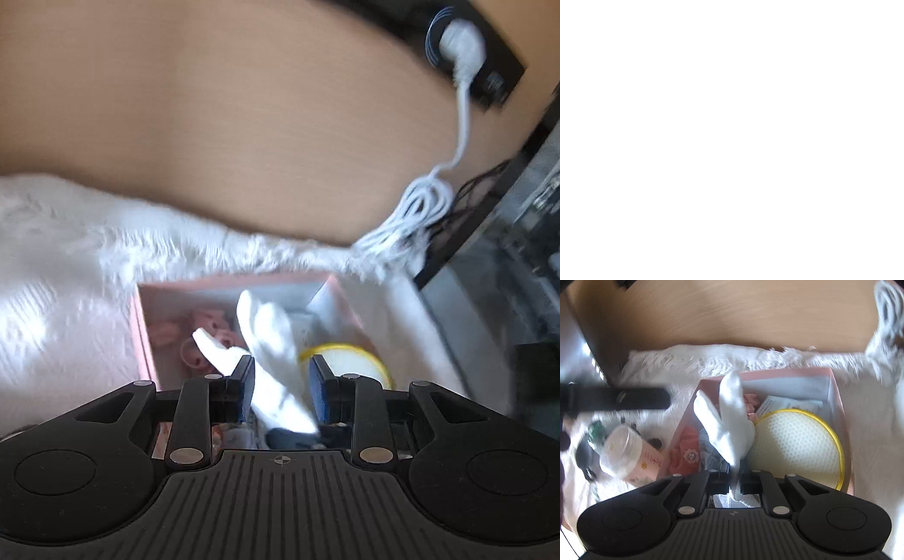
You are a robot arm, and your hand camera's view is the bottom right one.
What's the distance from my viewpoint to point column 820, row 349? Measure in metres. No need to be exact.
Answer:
Estimated at 0.21 m.
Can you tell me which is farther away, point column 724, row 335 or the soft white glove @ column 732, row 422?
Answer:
Point column 724, row 335, it's more distant.
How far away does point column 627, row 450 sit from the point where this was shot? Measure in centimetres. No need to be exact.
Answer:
About 16 cm.
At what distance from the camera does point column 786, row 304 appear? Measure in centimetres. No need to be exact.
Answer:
Maybe 17 cm.
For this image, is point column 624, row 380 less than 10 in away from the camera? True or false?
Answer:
False
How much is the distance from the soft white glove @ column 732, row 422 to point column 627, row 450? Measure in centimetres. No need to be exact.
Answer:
Looks like 14 cm.
